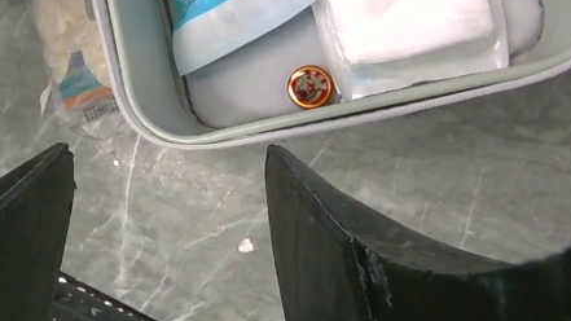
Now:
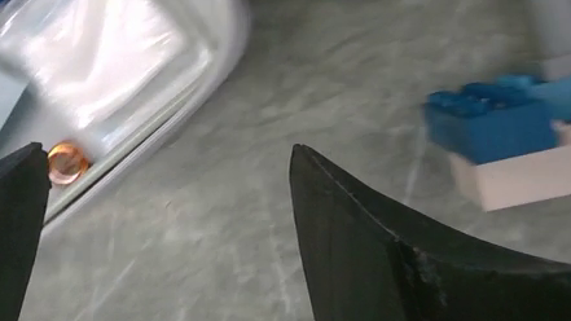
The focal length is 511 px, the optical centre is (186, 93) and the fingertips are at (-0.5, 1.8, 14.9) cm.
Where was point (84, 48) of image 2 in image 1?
out of view
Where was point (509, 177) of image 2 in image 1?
out of view
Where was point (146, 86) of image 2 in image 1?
[428, 53]
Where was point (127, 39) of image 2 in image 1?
[434, 2]
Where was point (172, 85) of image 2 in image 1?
[451, 63]
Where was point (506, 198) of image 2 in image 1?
out of view
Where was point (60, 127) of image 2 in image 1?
[324, 52]
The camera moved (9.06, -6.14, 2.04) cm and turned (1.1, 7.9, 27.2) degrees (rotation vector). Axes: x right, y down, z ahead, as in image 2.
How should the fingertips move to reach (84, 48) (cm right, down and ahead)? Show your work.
In image 1: out of view, so can't triangulate
Depth by eye ≈ 26.7 cm
Right of the camera = (x - centre x) * depth / focal length = (84 - 186) * 26.7 / 511 = -5.3 cm
Down from the camera = (y - centre y) * depth / focal length = (48 - 93) * 26.7 / 511 = -2.4 cm
Offset = (right, down, depth) - fingertips = (-5.3, -2.4, 26.7) - (-0.5, 1.8, 14.9) = (-4.8, -4.2, 11.8) cm
Between the fingers? no
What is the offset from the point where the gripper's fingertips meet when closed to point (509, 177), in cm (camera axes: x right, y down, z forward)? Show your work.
In image 1: out of view, so can't triangulate
Depth by eye ≈ 19.9 cm
Right of the camera ≈ 12.8 cm
Down from the camera ≈ 3.3 cm
Offset = (right, down, depth) - fingertips = (12.8, 3.3, 19.9) - (-0.5, 1.8, 14.9) = (13.3, 1.5, 5.0) cm
Between the fingers? no
